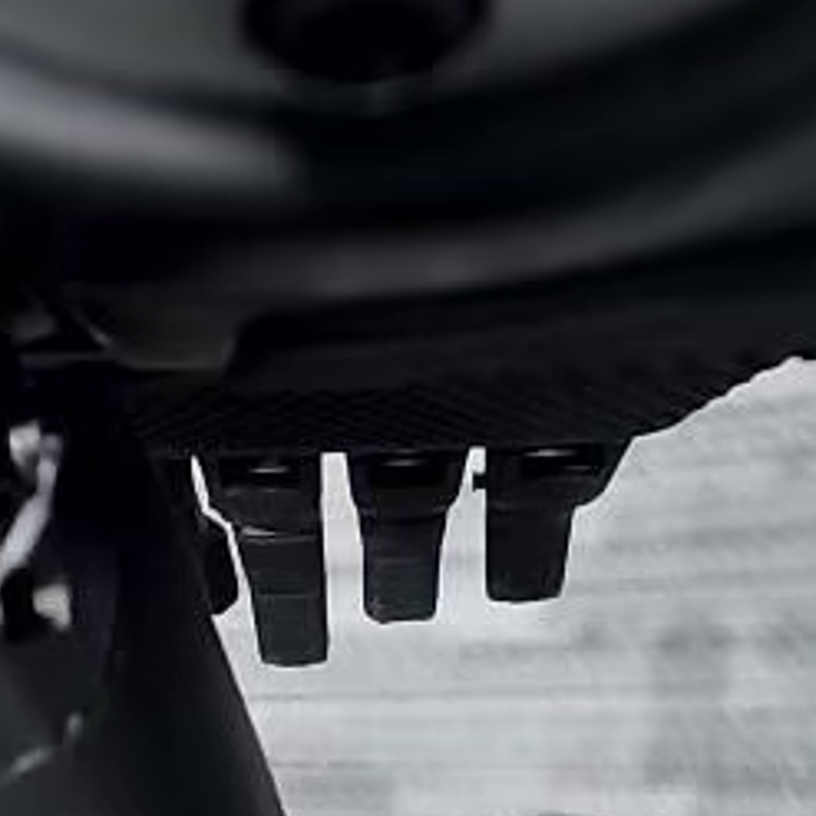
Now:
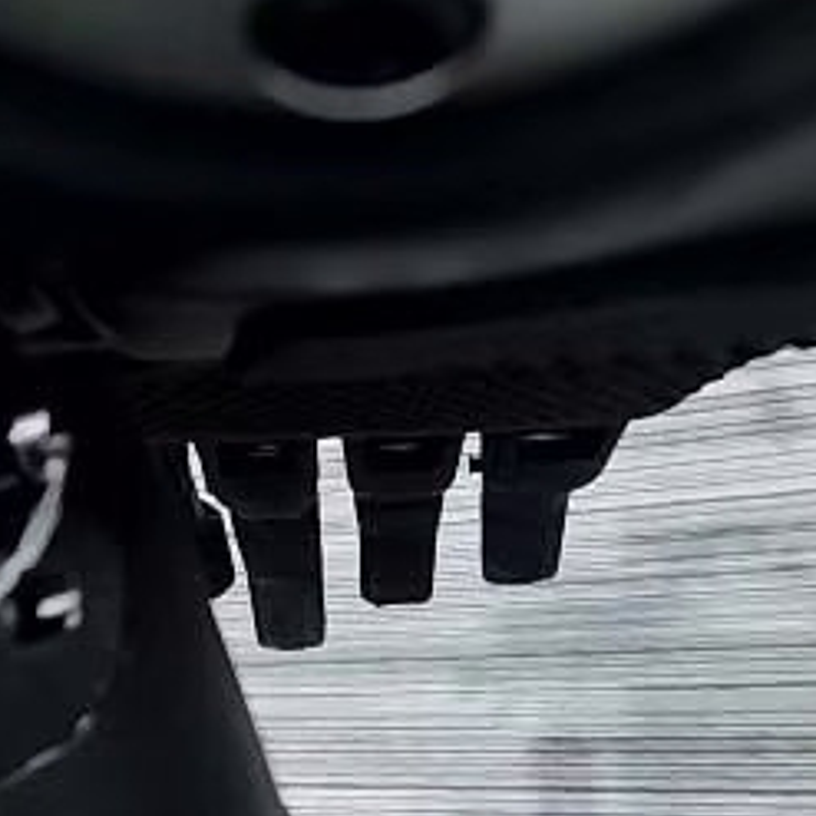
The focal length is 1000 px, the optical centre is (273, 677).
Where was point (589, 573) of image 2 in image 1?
hidden
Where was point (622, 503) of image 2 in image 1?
hidden
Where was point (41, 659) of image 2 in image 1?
on the gripper
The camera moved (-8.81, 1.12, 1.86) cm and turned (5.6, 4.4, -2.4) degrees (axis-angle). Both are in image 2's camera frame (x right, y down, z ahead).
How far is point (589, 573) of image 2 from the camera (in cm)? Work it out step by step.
Match in image 1: hidden, so can't triangulate
Estimated depth ≈ 63.0 cm
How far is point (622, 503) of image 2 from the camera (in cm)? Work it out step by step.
Match in image 1: hidden, so can't triangulate
Estimated depth ≈ 63.2 cm
